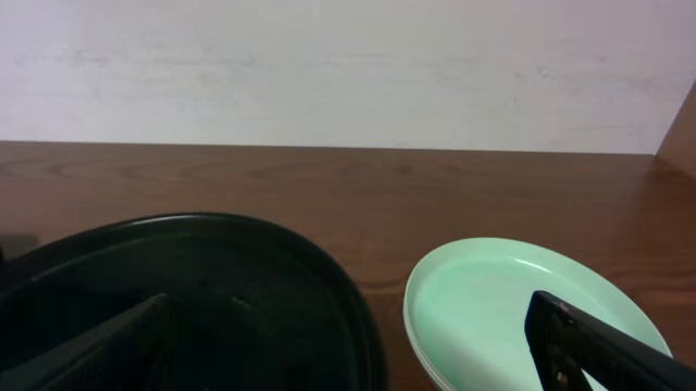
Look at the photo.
Q1. My fingers vs the plate near column 474, row 280: how far apart, left to right?
A1. 11.9 cm to the right or so.

Q2. how far ahead along the gripper direction is the plate near column 474, row 280
A2. I'd say 19.3 cm.

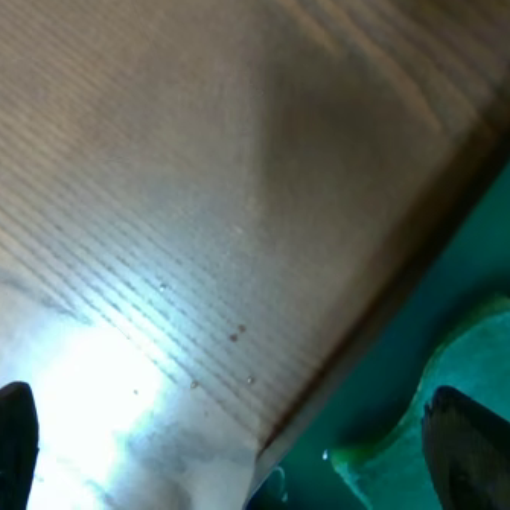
Q3. My fingers vs the green sponge: how far apart, left to right?
A3. 12.1 cm to the right or so.

Q4. how far ahead along the gripper direction is the green sponge
A4. I'd say 10.5 cm.

